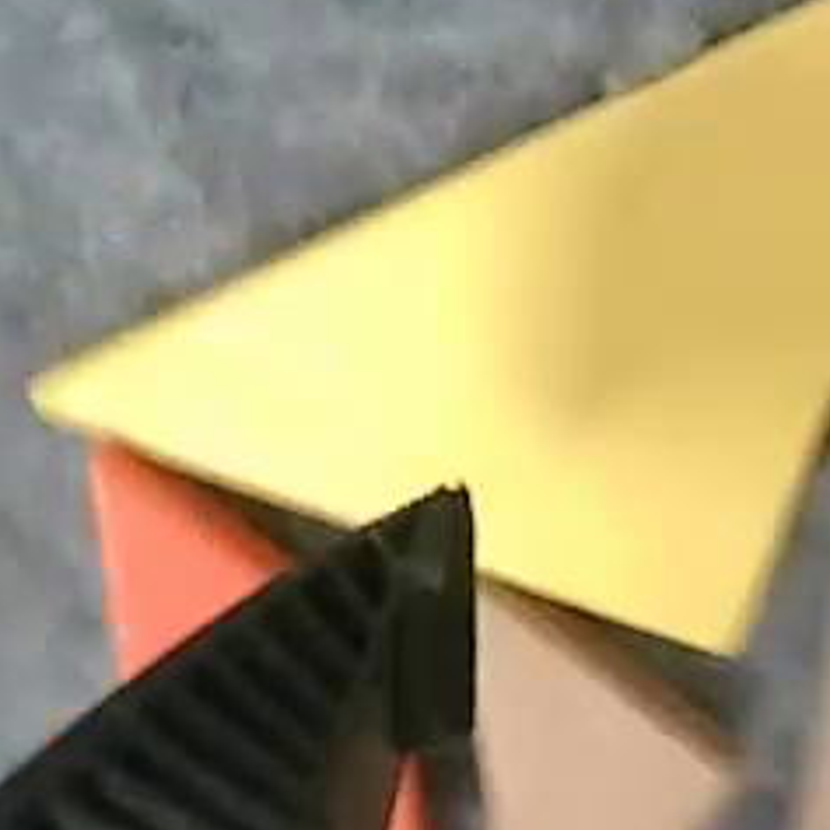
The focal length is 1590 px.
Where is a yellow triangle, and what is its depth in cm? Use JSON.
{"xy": [600, 323], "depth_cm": 14.1}
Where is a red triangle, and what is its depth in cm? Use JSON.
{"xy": [180, 558], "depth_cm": 15.3}
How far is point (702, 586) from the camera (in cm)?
14.5
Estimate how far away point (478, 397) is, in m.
0.144
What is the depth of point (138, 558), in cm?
15.3
